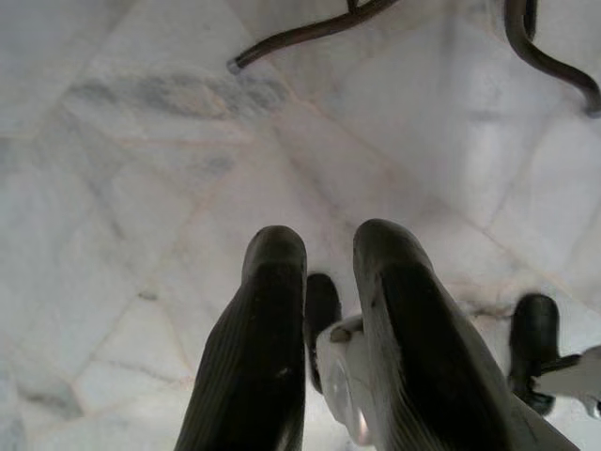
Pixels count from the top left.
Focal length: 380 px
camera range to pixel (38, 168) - 0.67 meters
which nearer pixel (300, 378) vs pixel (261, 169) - pixel (300, 378)
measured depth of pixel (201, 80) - 0.67 meters
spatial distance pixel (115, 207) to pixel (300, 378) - 0.67 meters
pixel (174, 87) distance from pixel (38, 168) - 0.28 meters
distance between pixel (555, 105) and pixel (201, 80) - 0.62 meters
